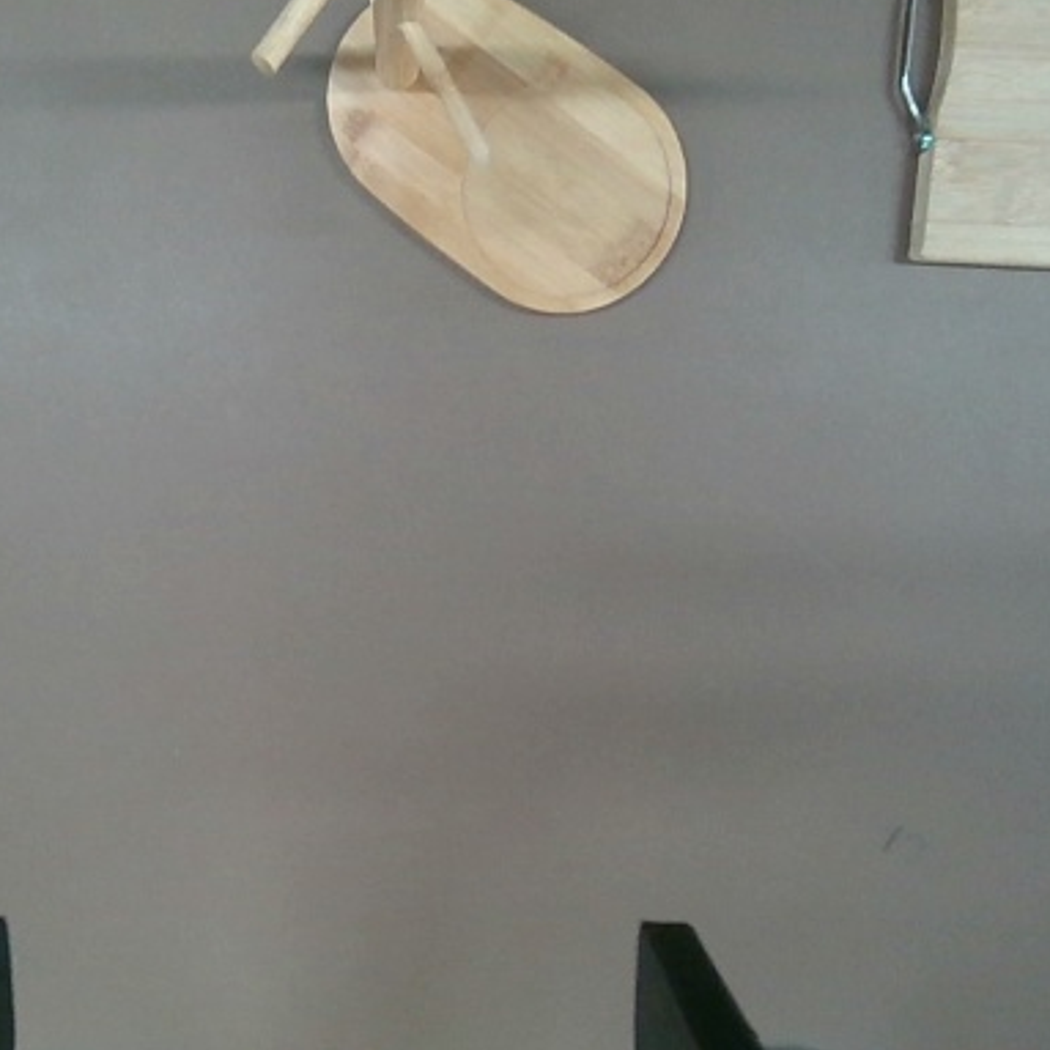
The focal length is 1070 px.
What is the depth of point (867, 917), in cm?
69.3
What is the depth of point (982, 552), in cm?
65.4
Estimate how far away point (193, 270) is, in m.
0.621
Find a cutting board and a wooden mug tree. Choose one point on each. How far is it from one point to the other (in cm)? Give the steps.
Cutting board: pixel (1029, 179), depth ≈ 60.2 cm
Wooden mug tree: pixel (511, 146), depth ≈ 60.2 cm
Difference across the image ≈ 29.7 cm
Depth difference = 60.2 − 60.2 = 0.0 cm
Distance = √(difference across the image² + depth difference²) = √(29.7² + 0.0²) = 29.7 cm
